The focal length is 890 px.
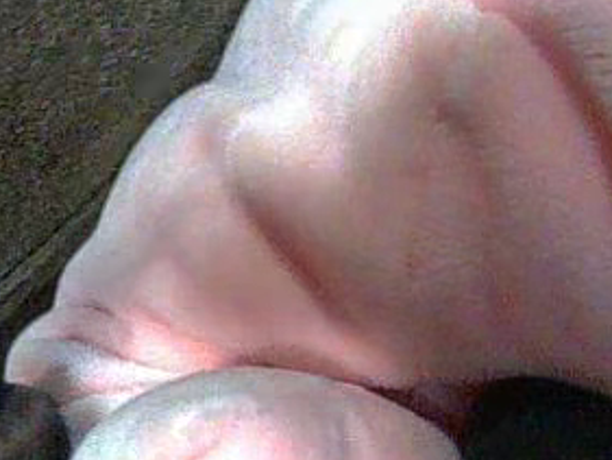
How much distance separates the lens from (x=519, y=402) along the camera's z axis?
9.2cm

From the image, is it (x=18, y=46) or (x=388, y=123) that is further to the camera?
(x=18, y=46)

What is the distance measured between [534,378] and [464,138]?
0.090 ft

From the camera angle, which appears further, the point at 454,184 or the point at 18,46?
the point at 18,46

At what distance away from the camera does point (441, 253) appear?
8.5cm

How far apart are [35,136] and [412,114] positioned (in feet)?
0.199

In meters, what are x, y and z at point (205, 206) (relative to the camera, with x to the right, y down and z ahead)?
(-0.011, -0.002, 0.095)

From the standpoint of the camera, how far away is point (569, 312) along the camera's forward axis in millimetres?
82

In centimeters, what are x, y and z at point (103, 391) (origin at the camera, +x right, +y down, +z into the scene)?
(-2.4, 1.9, 10.1)

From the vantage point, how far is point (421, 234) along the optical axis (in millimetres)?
84

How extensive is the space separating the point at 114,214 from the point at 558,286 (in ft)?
0.170

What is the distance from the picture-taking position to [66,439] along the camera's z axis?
96 millimetres

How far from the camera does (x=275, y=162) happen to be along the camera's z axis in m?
0.089

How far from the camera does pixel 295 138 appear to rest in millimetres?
88

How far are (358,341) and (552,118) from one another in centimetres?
3.2

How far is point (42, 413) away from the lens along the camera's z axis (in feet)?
0.289

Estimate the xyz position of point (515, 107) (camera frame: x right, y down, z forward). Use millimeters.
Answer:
(16, -10, 75)

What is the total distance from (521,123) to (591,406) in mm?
28

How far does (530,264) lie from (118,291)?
0.048m

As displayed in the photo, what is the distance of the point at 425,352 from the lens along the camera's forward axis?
0.304ft
